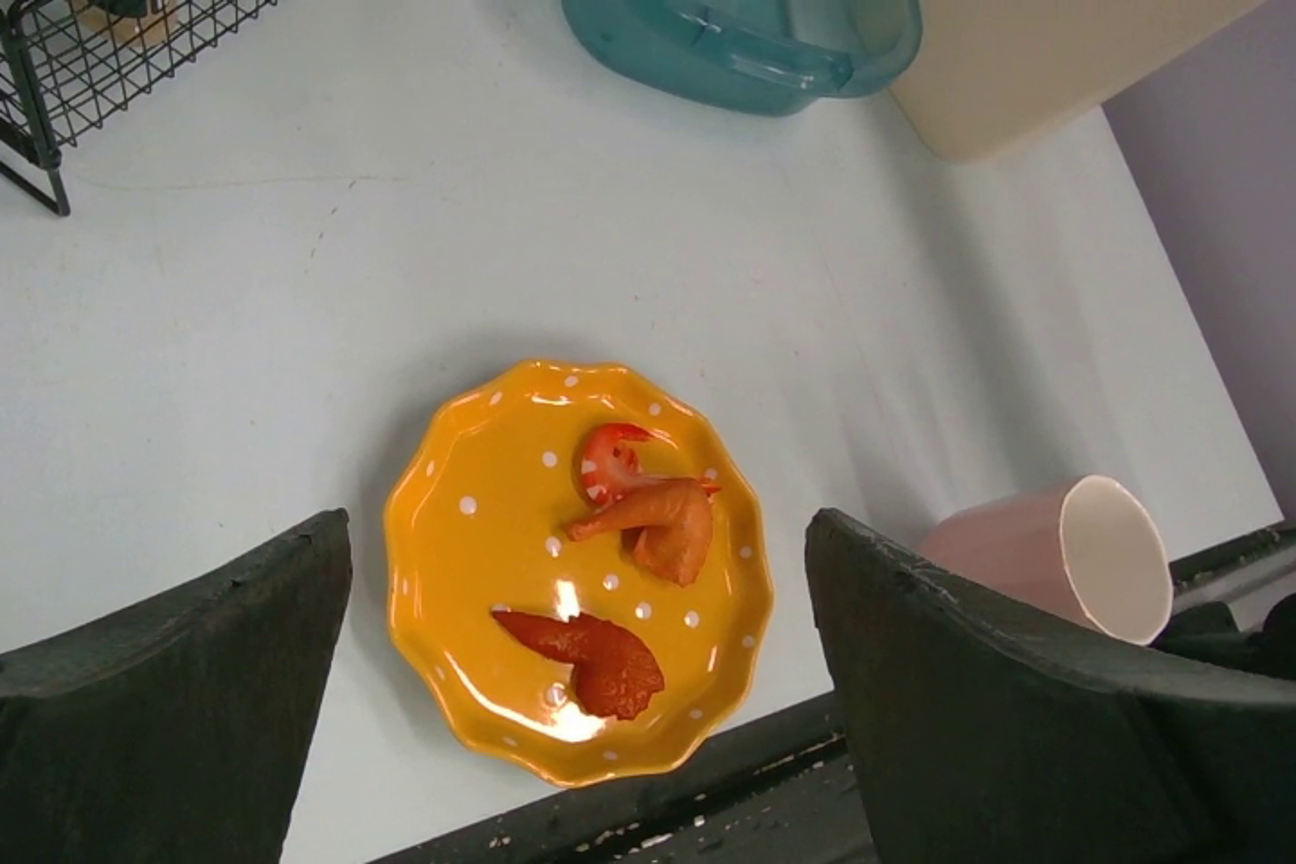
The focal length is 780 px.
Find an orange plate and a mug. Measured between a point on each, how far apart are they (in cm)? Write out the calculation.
Orange plate: at (486, 499), depth: about 36.3 cm
Mug: at (1059, 548), depth: about 36.5 cm
Gap in the image plane: about 27.2 cm
Depth gap = 36.5 - 36.3 = 0.2 cm
Total distance = sqrt(gap in the image plane^2 + depth gap^2) = sqrt(27.2^2 + 0.2^2) = 27.2 cm
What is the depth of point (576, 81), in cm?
47.1
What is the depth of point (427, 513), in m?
0.348
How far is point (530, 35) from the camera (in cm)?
46.6
